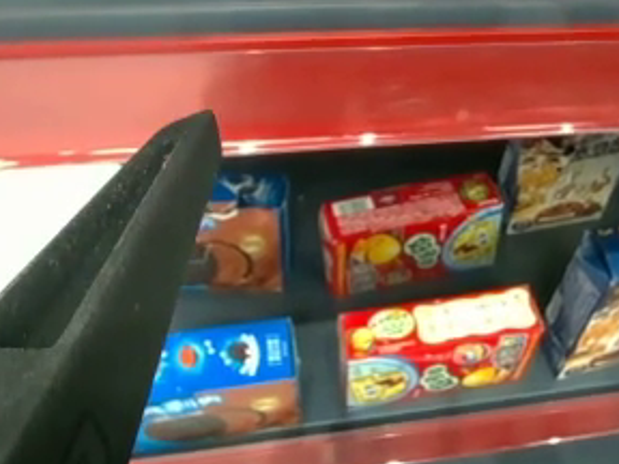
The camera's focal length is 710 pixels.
The range from the camera to the point at (192, 312) is 61.2 centimeters.
The point at (583, 357) sits 54.2 centimeters from the camera.
The z-distance from the camera to the point at (231, 372) is 50.1 centimeters.
Along the camera's viewing axis, the point at (280, 415) is 53.5 centimeters out.
